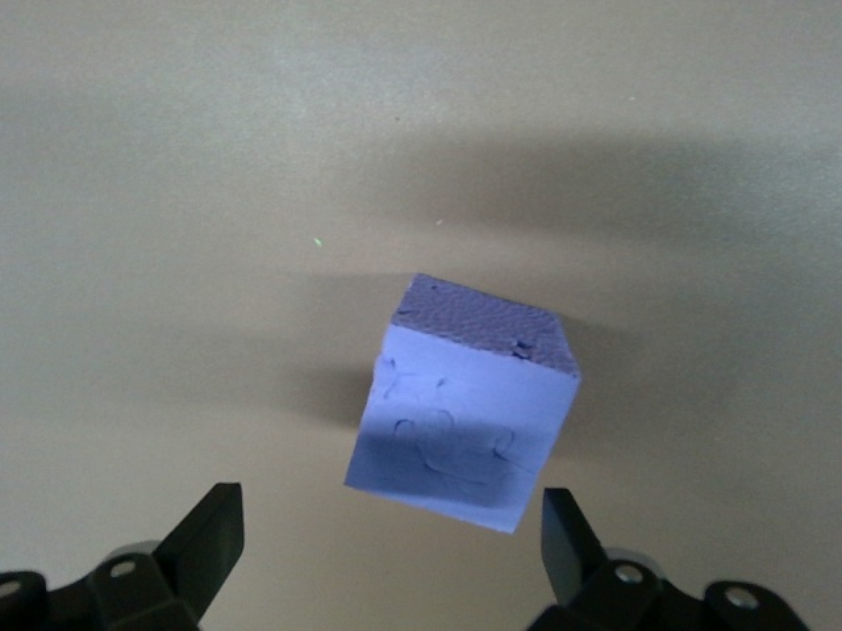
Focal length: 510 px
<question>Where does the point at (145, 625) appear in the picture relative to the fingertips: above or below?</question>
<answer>Below.</answer>
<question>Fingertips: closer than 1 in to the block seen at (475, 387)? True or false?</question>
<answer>False.</answer>
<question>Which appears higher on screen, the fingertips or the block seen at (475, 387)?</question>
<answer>The block seen at (475, 387).</answer>
